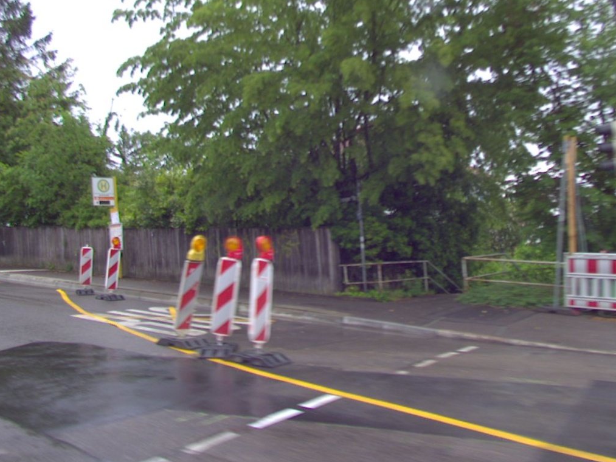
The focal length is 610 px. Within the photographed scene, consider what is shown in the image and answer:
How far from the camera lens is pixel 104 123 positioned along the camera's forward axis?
2323 centimetres

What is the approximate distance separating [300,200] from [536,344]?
718cm

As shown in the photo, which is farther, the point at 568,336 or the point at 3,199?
the point at 3,199

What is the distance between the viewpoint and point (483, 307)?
12.0 metres

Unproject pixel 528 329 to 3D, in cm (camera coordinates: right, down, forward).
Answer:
(365, 159, 994)

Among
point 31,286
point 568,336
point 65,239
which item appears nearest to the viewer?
point 568,336

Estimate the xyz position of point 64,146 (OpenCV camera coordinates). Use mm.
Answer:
(-8937, -3030, 22607)

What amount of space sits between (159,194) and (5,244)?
1361cm

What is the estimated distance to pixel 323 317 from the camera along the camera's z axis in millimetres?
11565

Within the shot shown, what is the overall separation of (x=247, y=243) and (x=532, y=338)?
30.1 ft

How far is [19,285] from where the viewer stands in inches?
790

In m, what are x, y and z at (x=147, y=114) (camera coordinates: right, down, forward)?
(-4.90, -3.46, 18.78)

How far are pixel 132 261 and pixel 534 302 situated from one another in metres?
13.9

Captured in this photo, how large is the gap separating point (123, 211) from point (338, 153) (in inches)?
374

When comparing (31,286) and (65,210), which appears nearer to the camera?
(31,286)

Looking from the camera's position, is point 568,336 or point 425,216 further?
point 425,216

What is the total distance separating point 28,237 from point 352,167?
677 inches

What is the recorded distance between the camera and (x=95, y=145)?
24937 millimetres

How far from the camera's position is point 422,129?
12748mm

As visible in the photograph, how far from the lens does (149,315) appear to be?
13028mm

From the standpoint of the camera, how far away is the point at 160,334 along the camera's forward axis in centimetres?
1058

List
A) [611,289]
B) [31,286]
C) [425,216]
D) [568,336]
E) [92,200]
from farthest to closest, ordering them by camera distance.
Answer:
[92,200] → [31,286] → [425,216] → [611,289] → [568,336]

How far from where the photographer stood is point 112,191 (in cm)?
2064
